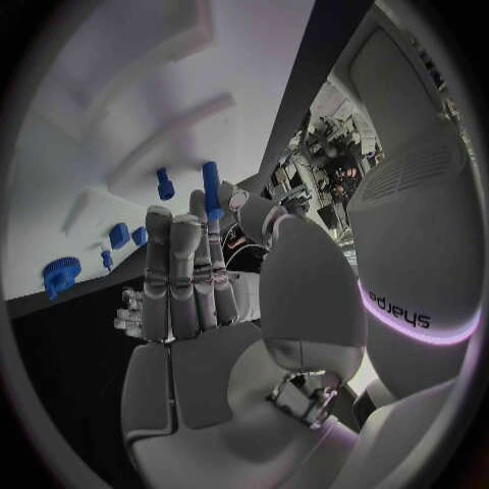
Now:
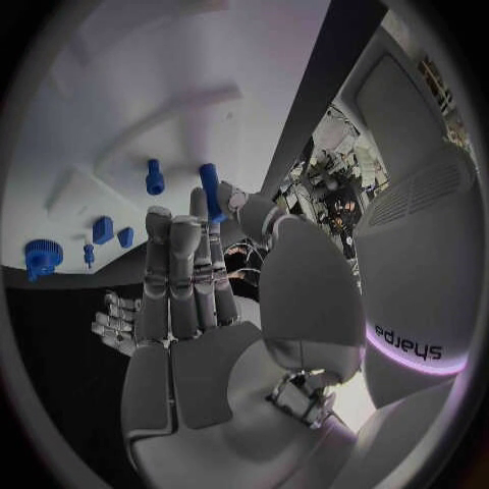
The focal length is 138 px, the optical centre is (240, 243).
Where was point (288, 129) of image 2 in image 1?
[281, 117]
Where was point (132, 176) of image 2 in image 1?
[144, 186]
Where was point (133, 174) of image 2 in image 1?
[145, 184]
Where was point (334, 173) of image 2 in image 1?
[333, 140]
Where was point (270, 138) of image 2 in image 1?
[264, 128]
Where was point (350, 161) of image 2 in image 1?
[350, 127]
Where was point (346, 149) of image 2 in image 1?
[345, 114]
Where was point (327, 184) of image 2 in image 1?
[327, 152]
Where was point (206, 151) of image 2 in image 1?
[207, 152]
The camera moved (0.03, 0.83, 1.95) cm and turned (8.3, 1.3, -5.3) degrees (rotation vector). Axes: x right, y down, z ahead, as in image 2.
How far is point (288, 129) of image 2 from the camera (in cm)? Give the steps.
Same point in image 1: (281, 117)
Lens distortion: too large to triangulate
Estimated depth ≈ 12.5 cm
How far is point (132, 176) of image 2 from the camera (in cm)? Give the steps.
Same point in image 1: (144, 186)
Lens distortion: too large to triangulate
Estimated depth ≈ 8.3 cm
